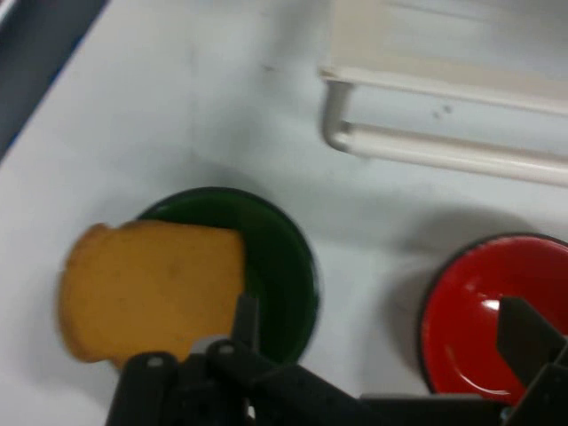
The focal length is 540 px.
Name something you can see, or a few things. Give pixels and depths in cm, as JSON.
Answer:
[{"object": "bread", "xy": [151, 288], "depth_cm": 36.3}, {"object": "shiny red bowl", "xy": [484, 311], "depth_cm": 42.8}]

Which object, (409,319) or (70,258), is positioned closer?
(70,258)

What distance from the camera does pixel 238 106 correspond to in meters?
0.465

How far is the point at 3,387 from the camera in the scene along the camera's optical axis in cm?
39.8

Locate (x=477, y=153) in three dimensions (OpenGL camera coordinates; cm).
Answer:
(12.6, 3.9, -35.3)

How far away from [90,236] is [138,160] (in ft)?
0.366

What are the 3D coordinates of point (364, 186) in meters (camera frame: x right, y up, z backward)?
(0.067, 0.022, -0.452)

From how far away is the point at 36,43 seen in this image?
0.604m

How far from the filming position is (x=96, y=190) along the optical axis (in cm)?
44.0

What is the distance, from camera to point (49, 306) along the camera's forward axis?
0.415 meters

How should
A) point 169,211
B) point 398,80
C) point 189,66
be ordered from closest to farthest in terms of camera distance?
point 398,80 < point 169,211 < point 189,66

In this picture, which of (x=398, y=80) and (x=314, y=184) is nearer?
(x=398, y=80)

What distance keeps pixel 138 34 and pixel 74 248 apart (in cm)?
22.0

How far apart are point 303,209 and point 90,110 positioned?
19.9cm

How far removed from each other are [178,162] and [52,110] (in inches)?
4.53

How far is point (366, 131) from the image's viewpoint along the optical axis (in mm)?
337

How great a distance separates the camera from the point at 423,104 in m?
0.472

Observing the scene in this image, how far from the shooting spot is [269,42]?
1.579ft
